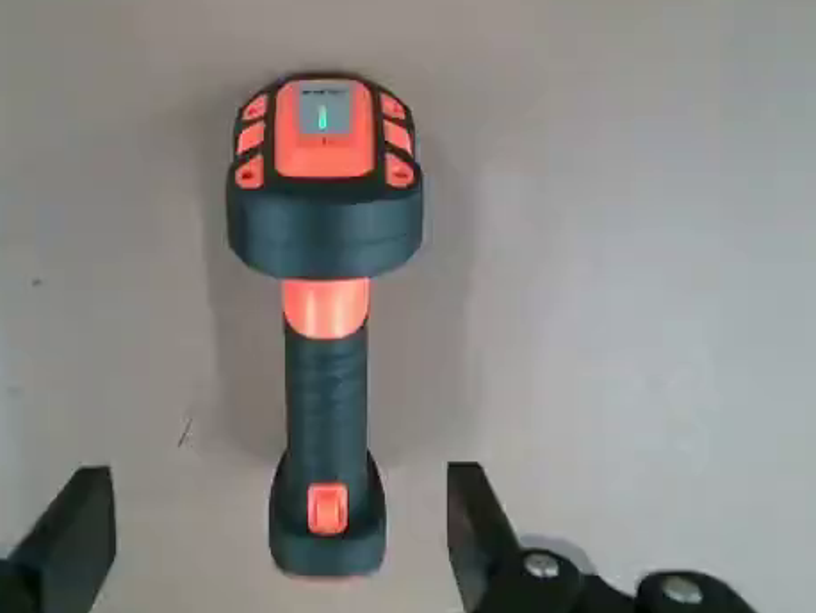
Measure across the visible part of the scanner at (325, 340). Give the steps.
True size ≈ 19.2 cm
Opposite edges: (325, 73), (325, 576)
Size in pixels = 576 - 73 = 503 px
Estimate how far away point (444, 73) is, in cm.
29.4
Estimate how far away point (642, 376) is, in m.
0.322
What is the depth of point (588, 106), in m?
0.297
